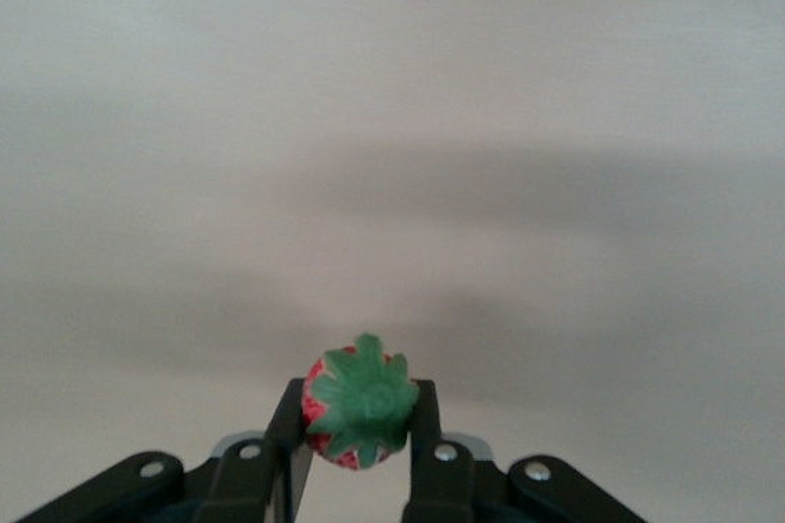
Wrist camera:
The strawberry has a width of 0.030 m.
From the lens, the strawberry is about 0.133 m away.
